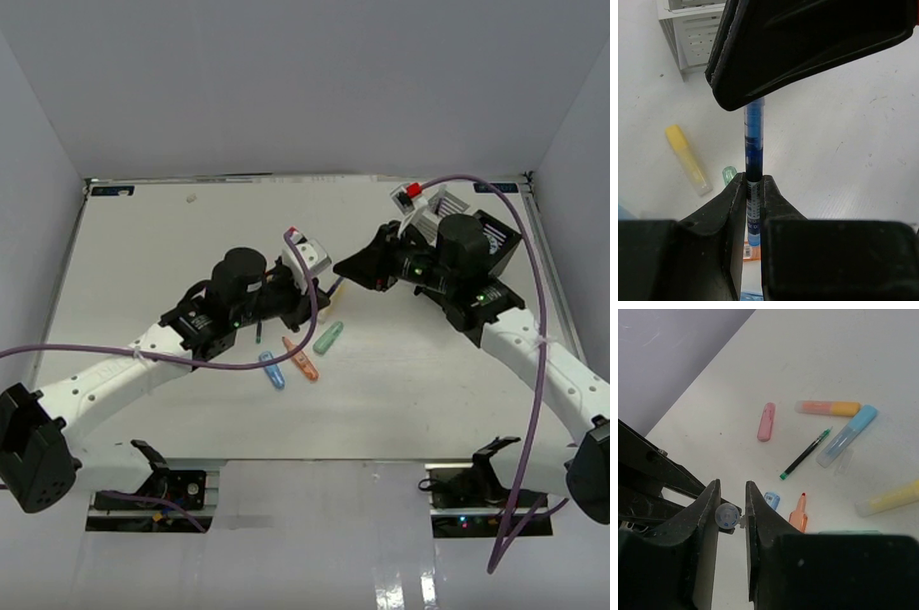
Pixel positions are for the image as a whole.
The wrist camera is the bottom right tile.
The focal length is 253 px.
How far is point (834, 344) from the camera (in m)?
0.497
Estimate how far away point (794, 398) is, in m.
0.501
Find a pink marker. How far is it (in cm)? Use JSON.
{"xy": [766, 421], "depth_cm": 50.3}
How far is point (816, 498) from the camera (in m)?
0.396
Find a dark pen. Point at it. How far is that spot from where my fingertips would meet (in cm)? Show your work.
Where the fingertips would meet: at (734, 487), depth ~ 14.9 cm
Dark pen: at (806, 454), depth ~ 43.2 cm
Forward = object depth - fingertip depth = 43.2 - 14.9 = 28.3 cm
Right of the fingertips ~ 11.1 cm
Down from the fingertips ~ -2.5 cm
Distance = sqrt(forward**2 + right**2 + down**2) = sqrt(28.3**2 + 11.1**2 + (-2.5)**2) = 30.5 cm
